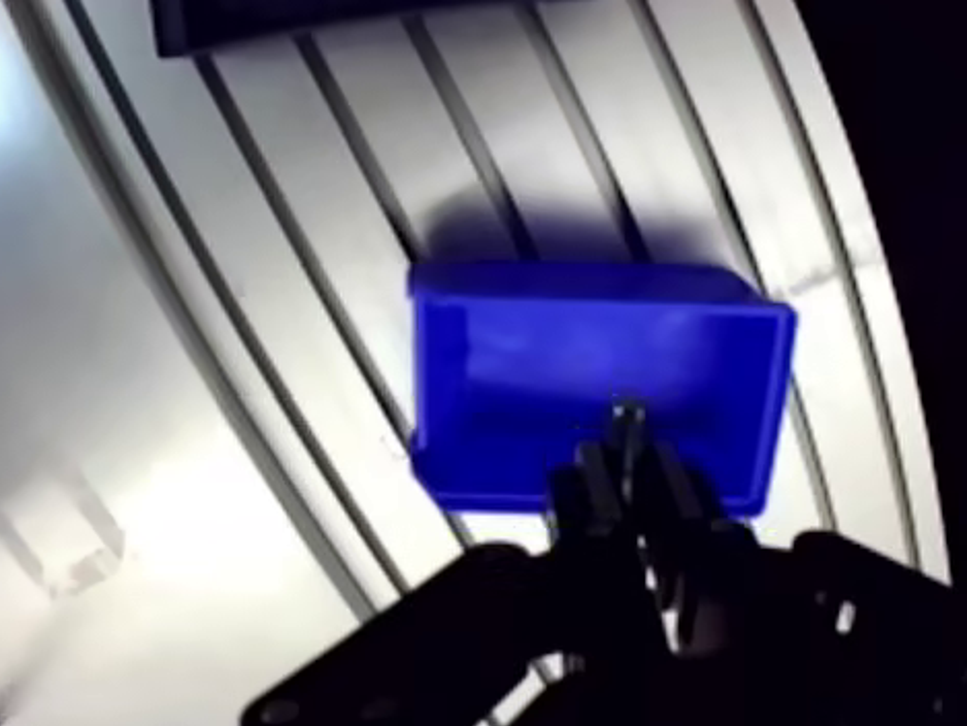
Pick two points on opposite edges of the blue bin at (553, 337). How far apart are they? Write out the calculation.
Actual size ≈ 16.9 cm
Edges: (416, 386), (785, 389)
Apparent size = sqrt((785 - 416)^2 + (389 - 386)^2) = 369 px
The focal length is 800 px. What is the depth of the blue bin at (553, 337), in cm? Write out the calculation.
Depth = focal length * actual size / apparent size = 800 * 16.9 / 369 = 36.6 cm
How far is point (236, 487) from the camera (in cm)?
42.7
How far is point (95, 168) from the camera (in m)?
0.363
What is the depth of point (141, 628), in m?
0.471
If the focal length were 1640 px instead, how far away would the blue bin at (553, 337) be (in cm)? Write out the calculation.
Depth = focal length * actual size / apparent size = 1640 * 16.9 / 369 = 75.1 cm
